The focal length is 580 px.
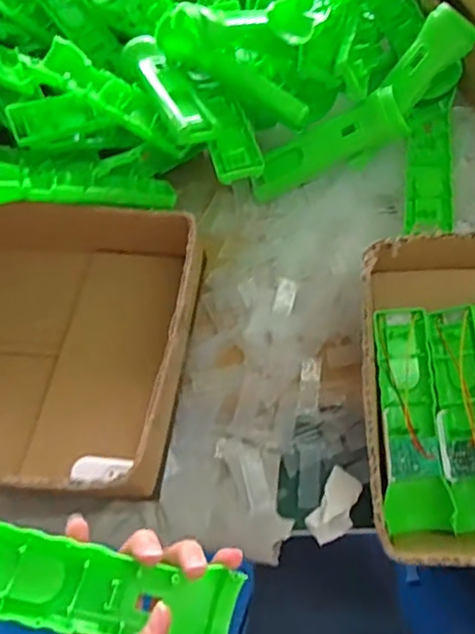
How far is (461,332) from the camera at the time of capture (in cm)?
43.4

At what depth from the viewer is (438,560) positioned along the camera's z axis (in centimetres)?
39.5

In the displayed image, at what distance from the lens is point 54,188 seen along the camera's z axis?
1.655ft

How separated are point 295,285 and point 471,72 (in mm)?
248

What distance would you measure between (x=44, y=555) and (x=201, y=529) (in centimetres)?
14.0

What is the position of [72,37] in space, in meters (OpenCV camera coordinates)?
(-0.174, -0.298, 0.616)

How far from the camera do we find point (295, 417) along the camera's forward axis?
0.49 meters

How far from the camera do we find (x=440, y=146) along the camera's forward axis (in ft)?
1.61

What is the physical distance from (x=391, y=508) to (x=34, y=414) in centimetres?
28.1

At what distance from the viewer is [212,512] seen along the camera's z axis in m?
0.49

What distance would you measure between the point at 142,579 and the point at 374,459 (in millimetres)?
156

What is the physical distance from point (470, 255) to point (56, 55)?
1.353ft

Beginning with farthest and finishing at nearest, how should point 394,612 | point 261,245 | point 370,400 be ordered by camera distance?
point 394,612 → point 261,245 → point 370,400

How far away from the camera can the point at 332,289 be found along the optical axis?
504 millimetres

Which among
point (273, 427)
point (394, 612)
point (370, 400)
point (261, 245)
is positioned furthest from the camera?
point (394, 612)

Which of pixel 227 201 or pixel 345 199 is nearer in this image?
pixel 345 199

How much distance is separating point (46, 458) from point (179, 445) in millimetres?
95

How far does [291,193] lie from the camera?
551 millimetres

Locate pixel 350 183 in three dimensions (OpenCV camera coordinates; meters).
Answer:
(0.106, -0.124, 0.526)

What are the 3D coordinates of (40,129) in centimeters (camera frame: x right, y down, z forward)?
(-17.4, -17.0, 53.8)

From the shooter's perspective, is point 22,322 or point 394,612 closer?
point 22,322

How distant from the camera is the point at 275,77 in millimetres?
566

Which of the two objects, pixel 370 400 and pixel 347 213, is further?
pixel 347 213
